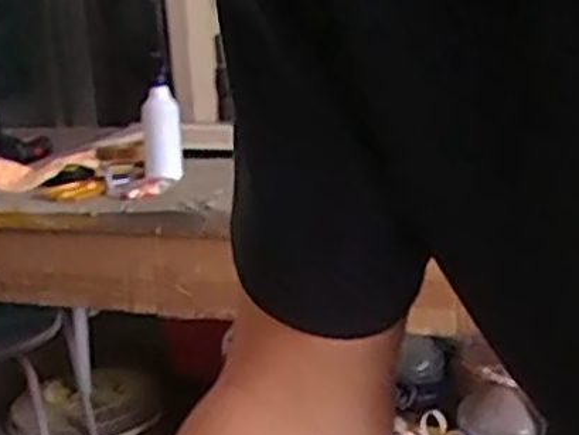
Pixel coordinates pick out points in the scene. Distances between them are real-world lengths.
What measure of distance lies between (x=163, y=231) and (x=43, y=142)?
775mm

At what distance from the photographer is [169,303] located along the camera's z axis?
152.0cm

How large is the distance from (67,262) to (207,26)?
1.419 meters

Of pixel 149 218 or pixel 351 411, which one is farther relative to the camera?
pixel 149 218

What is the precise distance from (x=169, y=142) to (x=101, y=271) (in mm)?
282

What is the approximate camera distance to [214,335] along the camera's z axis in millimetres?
2556

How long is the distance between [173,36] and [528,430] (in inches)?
62.36

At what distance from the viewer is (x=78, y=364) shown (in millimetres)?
2152

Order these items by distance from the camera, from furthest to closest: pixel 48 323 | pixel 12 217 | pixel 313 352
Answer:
pixel 48 323, pixel 12 217, pixel 313 352

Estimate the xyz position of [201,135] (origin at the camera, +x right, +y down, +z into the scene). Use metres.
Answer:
(-0.284, -0.266, 2.723)

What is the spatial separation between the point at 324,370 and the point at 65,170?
1.435 m

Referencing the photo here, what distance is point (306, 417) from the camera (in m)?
0.334

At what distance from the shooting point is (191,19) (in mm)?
2691

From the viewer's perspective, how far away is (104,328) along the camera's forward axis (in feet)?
7.325

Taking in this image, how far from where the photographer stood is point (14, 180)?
1.666 m

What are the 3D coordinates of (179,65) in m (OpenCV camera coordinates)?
(-0.350, -0.480, 2.664)

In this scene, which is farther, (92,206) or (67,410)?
(67,410)

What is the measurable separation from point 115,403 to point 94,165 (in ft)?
2.599

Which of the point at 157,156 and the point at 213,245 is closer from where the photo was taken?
the point at 213,245

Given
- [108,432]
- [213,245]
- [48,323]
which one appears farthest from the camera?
[108,432]

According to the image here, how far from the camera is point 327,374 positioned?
34.2 centimetres

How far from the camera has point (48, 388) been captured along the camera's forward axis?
86.90 inches

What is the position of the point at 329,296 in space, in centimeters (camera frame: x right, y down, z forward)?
(1.5, 3.0, 31.9)
